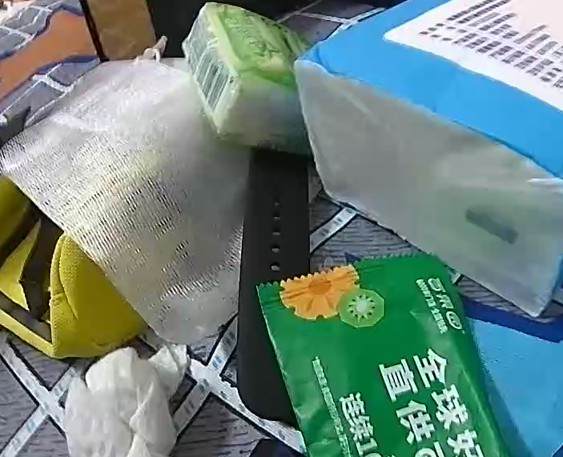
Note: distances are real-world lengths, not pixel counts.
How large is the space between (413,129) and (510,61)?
3.4cm

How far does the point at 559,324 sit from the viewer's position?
12.1cm

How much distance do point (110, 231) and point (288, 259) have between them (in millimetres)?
53

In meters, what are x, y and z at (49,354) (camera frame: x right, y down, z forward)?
(-0.075, 0.034, 0.139)

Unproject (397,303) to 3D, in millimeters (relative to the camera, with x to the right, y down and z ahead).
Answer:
(31, 20, 127)

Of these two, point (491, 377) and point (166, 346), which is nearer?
point (491, 377)

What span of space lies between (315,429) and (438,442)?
0.03 meters

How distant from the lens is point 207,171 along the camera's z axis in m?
0.16

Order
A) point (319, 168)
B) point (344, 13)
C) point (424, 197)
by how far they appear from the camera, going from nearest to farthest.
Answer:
point (424, 197)
point (319, 168)
point (344, 13)

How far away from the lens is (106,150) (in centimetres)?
15.2

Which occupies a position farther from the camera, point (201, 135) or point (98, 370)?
point (201, 135)

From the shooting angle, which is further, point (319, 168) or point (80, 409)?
point (319, 168)

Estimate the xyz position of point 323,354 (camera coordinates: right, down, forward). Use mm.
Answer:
(10, 31, 121)

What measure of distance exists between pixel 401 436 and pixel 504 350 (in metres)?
0.04

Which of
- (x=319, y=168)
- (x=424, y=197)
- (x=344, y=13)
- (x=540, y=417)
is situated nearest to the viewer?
(x=540, y=417)

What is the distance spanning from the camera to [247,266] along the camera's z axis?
0.469 ft

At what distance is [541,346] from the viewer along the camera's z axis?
117mm

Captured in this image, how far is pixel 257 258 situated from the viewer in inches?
5.72

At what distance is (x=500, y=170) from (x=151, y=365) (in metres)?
0.10

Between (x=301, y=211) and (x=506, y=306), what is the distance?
0.229ft

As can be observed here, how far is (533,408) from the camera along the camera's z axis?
0.350ft

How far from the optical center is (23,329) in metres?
0.15

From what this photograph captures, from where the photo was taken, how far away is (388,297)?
0.423ft
